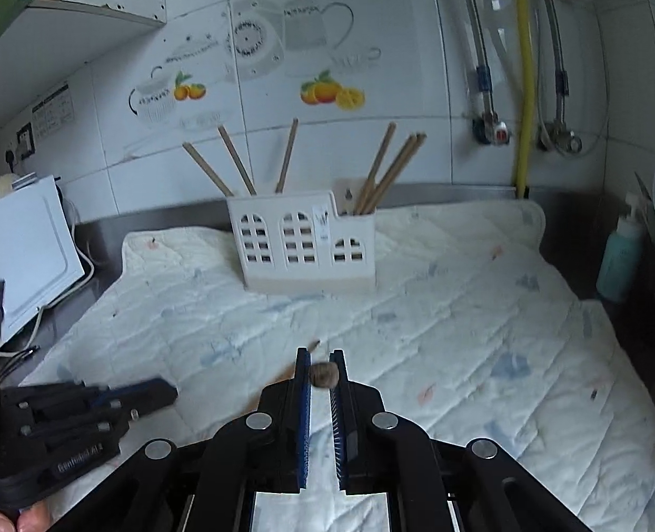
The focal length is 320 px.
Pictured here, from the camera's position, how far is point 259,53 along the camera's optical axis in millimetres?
430

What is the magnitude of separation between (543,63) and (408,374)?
19.44 inches

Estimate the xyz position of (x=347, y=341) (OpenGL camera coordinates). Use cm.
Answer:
(2.2, -8.1, -34.6)

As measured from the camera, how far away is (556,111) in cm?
37.8

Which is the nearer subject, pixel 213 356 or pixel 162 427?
pixel 162 427

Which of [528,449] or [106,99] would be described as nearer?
[528,449]

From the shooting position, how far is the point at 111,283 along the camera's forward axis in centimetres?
57.5

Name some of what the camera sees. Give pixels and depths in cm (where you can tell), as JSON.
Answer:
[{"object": "white house-shaped utensil holder", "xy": [300, 240], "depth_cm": 41.1}, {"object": "white microwave", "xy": [11, 246]}, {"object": "teal bottle", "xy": [619, 256]}, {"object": "quilted mat", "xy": [474, 341], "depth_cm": 31.6}]

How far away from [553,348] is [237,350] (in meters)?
0.35

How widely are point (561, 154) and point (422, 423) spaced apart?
458 mm

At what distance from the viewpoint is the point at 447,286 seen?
1.390ft

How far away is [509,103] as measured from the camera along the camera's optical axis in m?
0.41

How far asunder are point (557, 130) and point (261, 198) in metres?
0.46

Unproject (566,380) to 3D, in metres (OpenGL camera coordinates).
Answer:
(0.235, -0.108, -0.239)

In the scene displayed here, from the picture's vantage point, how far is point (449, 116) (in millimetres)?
444

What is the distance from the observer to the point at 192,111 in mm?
482

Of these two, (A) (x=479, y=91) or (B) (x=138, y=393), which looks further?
(A) (x=479, y=91)

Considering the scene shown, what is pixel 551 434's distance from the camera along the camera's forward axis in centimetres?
19.4
